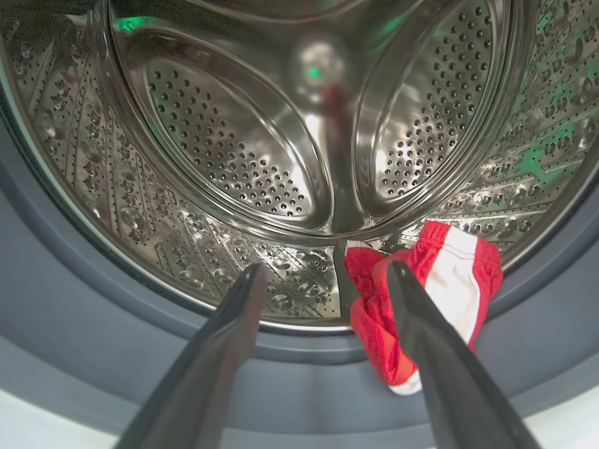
What's the depth to the spot at (87, 401), in meters?
=> 0.139 meters
Range to the spot at (27, 428), in meters?
=> 0.129 meters
Which is closest to the camera between the spot at (170, 328) and the spot at (7, 255)?
=> the spot at (7, 255)
